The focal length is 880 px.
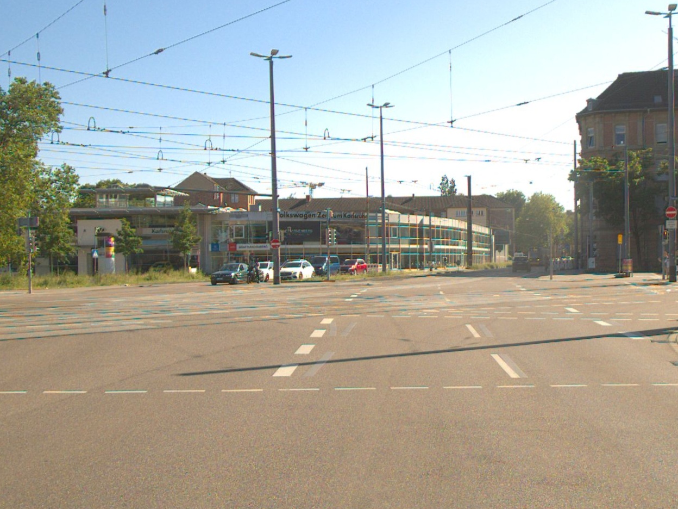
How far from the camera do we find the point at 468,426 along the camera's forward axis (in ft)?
27.4

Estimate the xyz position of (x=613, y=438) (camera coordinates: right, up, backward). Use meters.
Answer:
(2.44, -1.56, -7.63)

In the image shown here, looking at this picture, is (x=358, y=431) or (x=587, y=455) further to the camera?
(x=358, y=431)

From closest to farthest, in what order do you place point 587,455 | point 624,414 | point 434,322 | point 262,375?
point 587,455 < point 624,414 < point 262,375 < point 434,322

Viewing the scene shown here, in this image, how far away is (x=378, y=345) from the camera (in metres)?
16.3

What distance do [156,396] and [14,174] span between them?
67.8 metres

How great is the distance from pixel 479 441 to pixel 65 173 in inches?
3088

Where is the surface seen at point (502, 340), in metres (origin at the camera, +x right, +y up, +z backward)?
(3.22, -1.61, -17.08)

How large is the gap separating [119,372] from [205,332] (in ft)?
20.1

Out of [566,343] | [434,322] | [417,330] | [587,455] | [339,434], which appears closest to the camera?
[587,455]

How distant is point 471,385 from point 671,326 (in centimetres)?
1063

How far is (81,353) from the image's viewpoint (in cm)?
1534

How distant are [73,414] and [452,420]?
390cm

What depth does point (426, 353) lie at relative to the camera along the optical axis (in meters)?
14.9

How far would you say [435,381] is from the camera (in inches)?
455

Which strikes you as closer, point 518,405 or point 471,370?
point 518,405

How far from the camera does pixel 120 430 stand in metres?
8.30

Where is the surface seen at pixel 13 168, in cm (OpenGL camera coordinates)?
(-2677, 675, -7464)

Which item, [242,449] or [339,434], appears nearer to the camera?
[242,449]

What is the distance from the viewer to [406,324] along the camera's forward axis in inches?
811

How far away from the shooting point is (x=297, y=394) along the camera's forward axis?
1049 centimetres

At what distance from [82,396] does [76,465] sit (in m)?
3.62

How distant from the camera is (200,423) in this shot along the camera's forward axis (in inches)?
343
